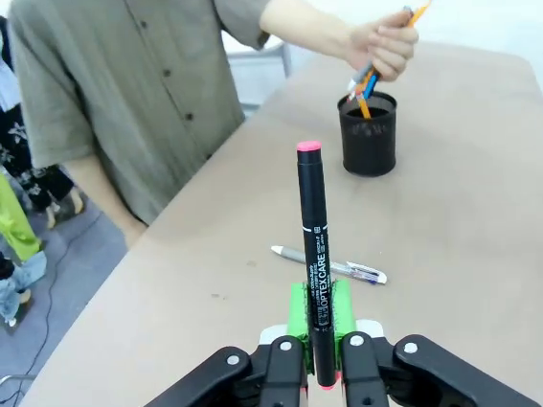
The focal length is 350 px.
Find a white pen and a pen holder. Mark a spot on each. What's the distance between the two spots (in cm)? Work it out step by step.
White pen: pixel (351, 270), depth ≈ 37.7 cm
Pen holder: pixel (369, 139), depth ≈ 44.7 cm
Gap in the image plane ≈ 16.4 cm
Depth gap = 44.7 - 37.7 = 7.0 cm
Distance = sqrt(gap in the image plane^2 + depth gap^2) = sqrt(16.4^2 + 7.0^2) = 17.8 cm
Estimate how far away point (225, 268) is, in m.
0.409
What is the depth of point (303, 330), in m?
0.112
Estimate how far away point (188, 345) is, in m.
0.341
